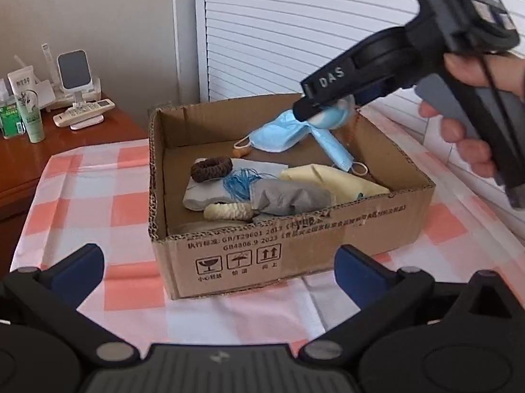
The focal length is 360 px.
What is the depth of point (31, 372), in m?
0.05
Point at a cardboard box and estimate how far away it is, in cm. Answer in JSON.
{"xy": [285, 253], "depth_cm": 28.4}
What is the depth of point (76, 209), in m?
0.40
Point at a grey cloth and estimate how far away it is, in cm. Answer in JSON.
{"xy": [289, 197], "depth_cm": 33.2}
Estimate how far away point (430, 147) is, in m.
0.50
